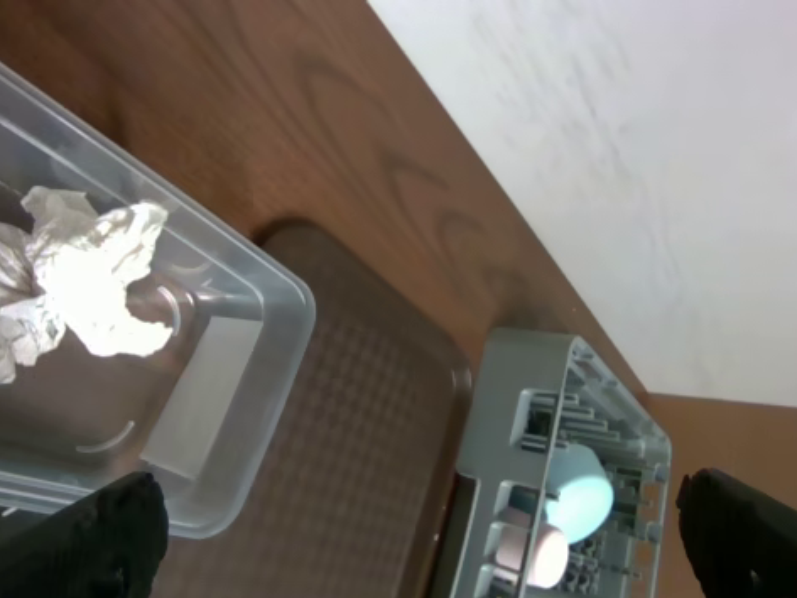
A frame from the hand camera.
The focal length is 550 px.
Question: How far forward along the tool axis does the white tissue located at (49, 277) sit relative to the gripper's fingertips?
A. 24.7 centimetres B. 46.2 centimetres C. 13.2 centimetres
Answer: C

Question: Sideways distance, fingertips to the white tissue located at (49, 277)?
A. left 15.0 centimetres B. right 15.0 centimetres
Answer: A

